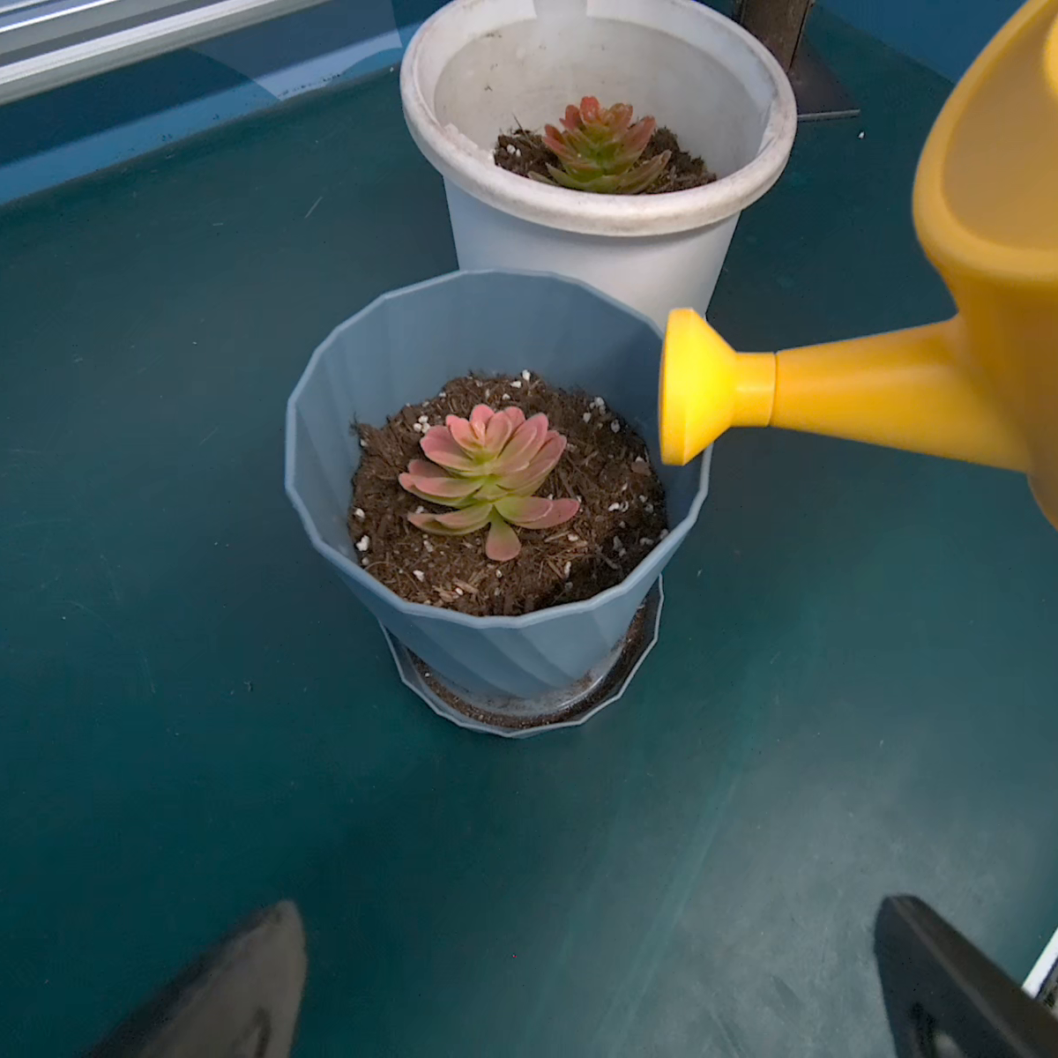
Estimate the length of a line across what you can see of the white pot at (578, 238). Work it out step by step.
Actual size ≈ 14.9 cm
Opposite edges: (399, 77), (763, 194)
Size in pixels = √((763 - 399)² + (194 - 77)²) = 382 px
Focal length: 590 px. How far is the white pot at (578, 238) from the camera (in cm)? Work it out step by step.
Depth = focal length · actual size / size in pixels = 590 · 14.9 / 382 = 23.0 cm
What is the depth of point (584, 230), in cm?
21.8
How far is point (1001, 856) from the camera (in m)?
0.269
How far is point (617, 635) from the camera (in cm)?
21.3
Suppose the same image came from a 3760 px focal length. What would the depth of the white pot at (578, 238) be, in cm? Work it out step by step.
Depth = focal length · actual size / size in pixels = 3760 · 14.9 / 382 = 146.7 cm
